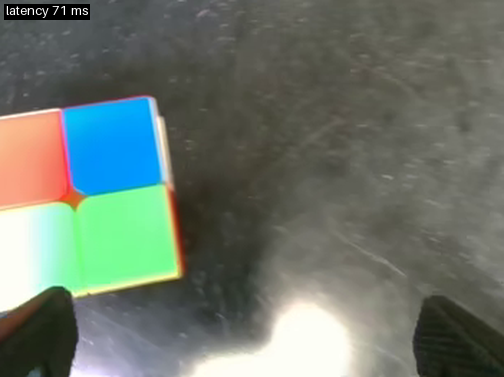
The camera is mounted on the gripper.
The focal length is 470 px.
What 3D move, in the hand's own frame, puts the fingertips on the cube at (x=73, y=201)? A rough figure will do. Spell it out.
left five centimetres, up zero centimetres, forward three centimetres

